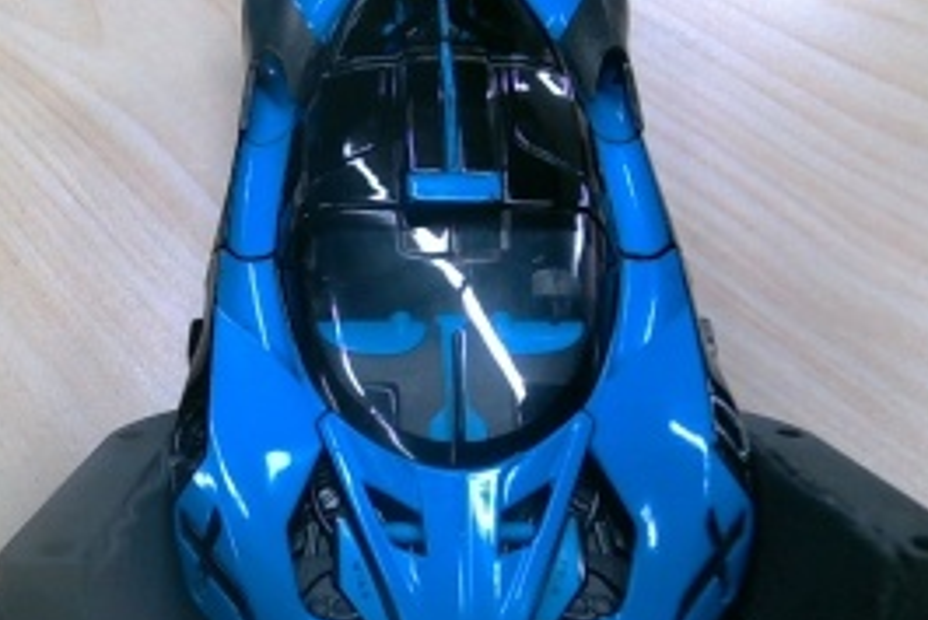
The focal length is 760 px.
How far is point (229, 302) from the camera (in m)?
0.098
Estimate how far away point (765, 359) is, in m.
0.121
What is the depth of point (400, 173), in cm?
9.9
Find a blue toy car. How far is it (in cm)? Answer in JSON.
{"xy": [460, 443], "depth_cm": 8.9}
